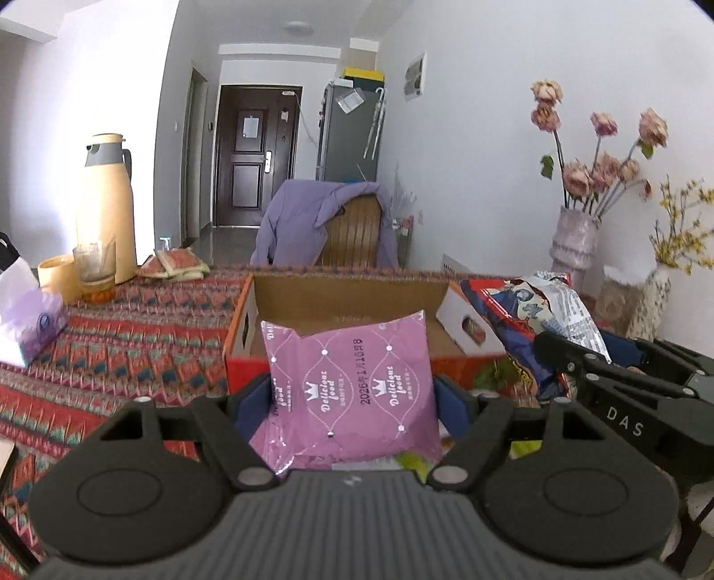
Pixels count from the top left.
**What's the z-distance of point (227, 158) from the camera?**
4.19m.

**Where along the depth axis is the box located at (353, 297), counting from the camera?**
0.53m.

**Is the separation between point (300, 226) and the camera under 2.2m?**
Yep.

